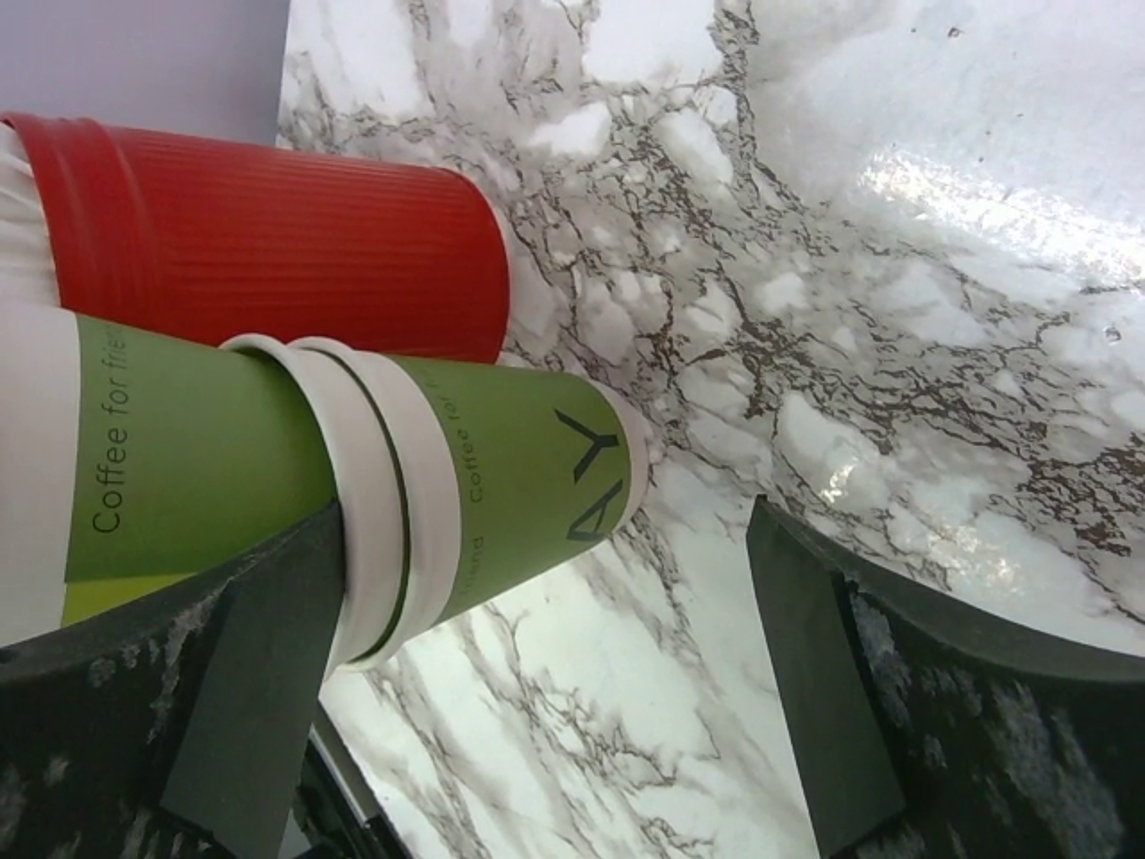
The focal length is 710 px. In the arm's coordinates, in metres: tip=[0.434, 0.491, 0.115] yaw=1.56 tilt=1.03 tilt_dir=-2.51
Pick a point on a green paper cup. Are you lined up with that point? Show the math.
Green paper cup: at (161, 455)
Where the gripper would land if lowered vertically: (774, 471)
Gap right in the image ≈ -0.036 m
Gap up in the image ≈ 0.018 m
Image right, in the arm's axes = (cos(yaw), sin(yaw)) = (cos(1.56), sin(1.56)) = (0.011, 1.000)
Image up, in the arm's axes = (-sin(yaw), cos(yaw)) = (-1.000, 0.011)
Move = gap right × image right + gap up × image up = -0.036 × (0.011, 1.000) + 0.018 × (-1.000, 0.011) = (-0.018, -0.036) m
New position = tip + move = (0.434, 0.491) + (-0.018, -0.036) = (0.416, 0.455) m
Length of the move = √((-0.018)² + (-0.036)²) = 0.040 m
Lined up (within 0.02 m)? 0.040 ≥ 0.02, so no
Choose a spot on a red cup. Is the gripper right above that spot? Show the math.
Red cup: at (185, 237)
Where the gripper would land if lowered vertically: (774, 471)
Gap right in the image ≈ -0.123 m
Gap up in the image ≈ 0.071 m
Image right, in the arm's axes = (cos(yaw), sin(yaw)) = (cos(1.56), sin(1.56)) = (0.011, 1.000)
Image up, in the arm's axes = (-sin(yaw), cos(yaw)) = (-1.000, 0.011)
Move = gap right × image right + gap up × image up = -0.123 × (0.011, 1.000) + 0.071 × (-1.000, 0.011) = (-0.072, -0.122) m
New position = tip + move = (0.434, 0.491) + (-0.072, -0.122) = (0.362, 0.369) m
Length of the move = √((-0.072)² + (-0.122)²) = 0.142 m
Lined up (within 0.02 m)? 0.142 ≥ 0.02, so no
